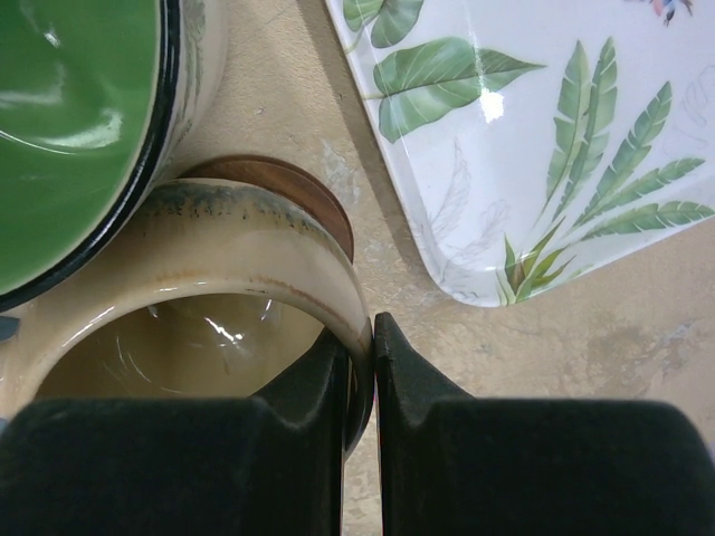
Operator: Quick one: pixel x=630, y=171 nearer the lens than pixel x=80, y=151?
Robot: No
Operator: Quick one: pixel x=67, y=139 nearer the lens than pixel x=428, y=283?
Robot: Yes
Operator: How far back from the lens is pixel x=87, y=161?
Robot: 15.6 cm
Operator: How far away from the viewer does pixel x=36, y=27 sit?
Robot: 13.9 cm
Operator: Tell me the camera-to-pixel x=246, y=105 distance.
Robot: 16.9 cm
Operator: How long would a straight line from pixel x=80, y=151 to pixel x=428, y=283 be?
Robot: 16.0 cm
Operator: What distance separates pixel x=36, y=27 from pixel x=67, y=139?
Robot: 3.4 cm
